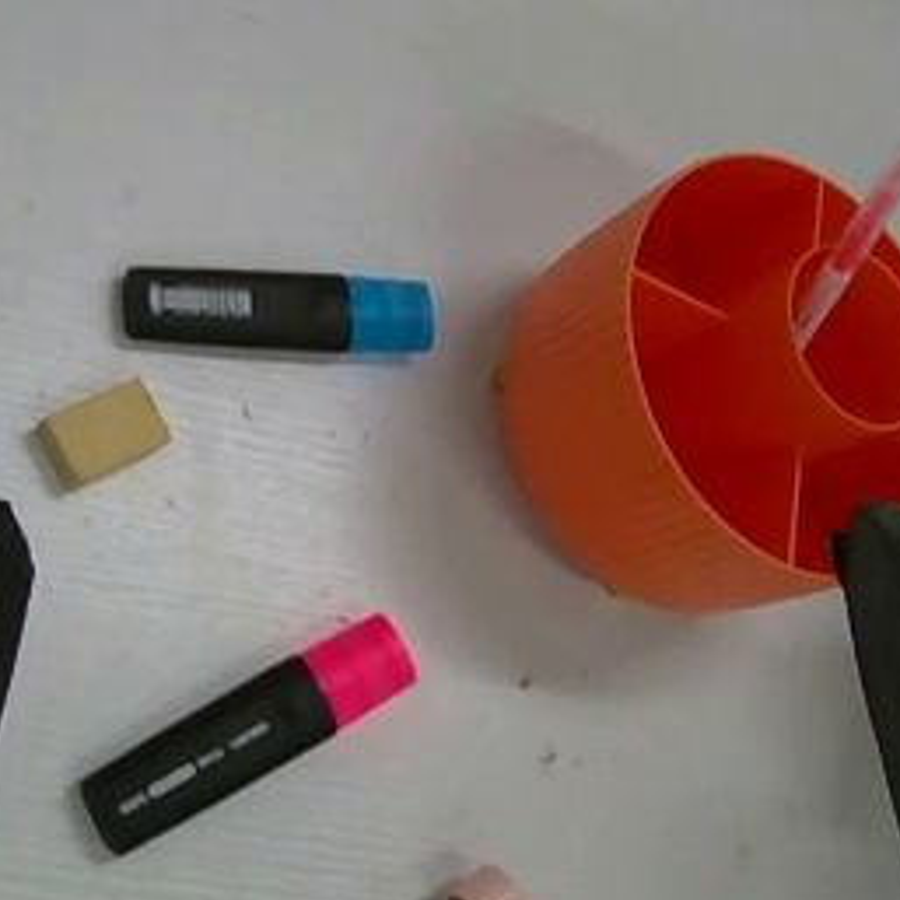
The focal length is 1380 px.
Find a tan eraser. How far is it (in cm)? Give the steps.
Pixel: (113, 428)
Endpoints: (49, 459), (157, 409)
Size in the image = √((157 − 49)² + (459 − 409)²) = 119 px
Real size ≈ 3.5 cm
Depth = focal length × real size / size in the image = 1380 × 3.5 / 119 = 40.6 cm
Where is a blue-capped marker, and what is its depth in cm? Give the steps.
Pixel: (169, 306)
Endpoints: (120, 303), (431, 318)
Size in the image = √((431 − 120)² + (318 − 303)²) = 311 px
Real size ≈ 10.4 cm
Depth = focal length × real size / size in the image = 1380 × 10.4 / 311 = 46.1 cm
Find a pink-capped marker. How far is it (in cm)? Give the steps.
Pixel: (292, 709)
Endpoints: (95, 821), (404, 641)
Size in the image = √((404 − 95)² + (821 − 641)²) = 358 px
Real size ≈ 10.5 cm
Depth = focal length × real size / size in the image = 1380 × 10.5 / 358 = 40.5 cm
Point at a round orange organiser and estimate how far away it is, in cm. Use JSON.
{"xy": [730, 492], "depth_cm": 44.3}
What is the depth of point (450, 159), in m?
0.517
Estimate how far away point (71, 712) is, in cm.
38.4
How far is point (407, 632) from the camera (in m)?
0.446
